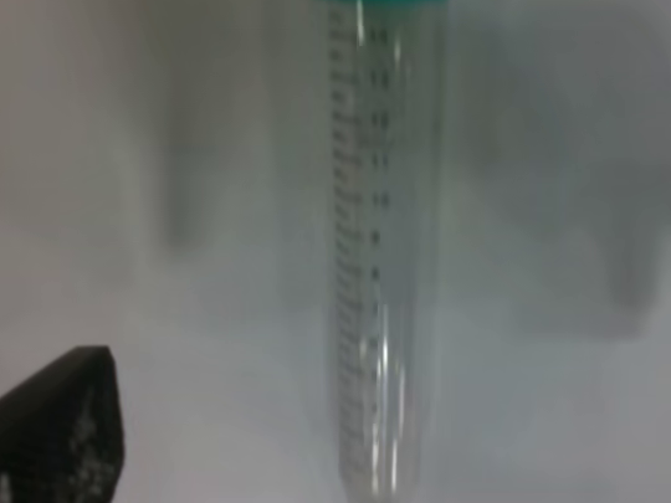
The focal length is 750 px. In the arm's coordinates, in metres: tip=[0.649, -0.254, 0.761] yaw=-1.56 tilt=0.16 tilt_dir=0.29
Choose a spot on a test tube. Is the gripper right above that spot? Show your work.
Test tube: at (380, 219)
Where the gripper would land: (404, 338)
Error right in the picture ≈ -0.004 m
Error up in the picture ≈ 0.024 m
Picture right, in the arm's axes = (cos(yaw), sin(yaw)) = (cos(-1.56), sin(-1.56)) = (0.011, -1.000)
Picture up, in the arm's axes = (-sin(yaw), cos(yaw)) = (1.000, 0.011)
Move = error right × picture right + error up × picture up = -0.004 × (0.011, -1.000) + 0.024 × (1.000, 0.011) = (0.024, 0.004) m
New position = tip + move = (0.649, -0.254) + (0.024, 0.004) = (0.673, -0.250) m
Distance to move = √(0.024² + 0.004²) = 0.024 m
Lined up (within 0.02 m)? 0.024 ≥ 0.02, so no
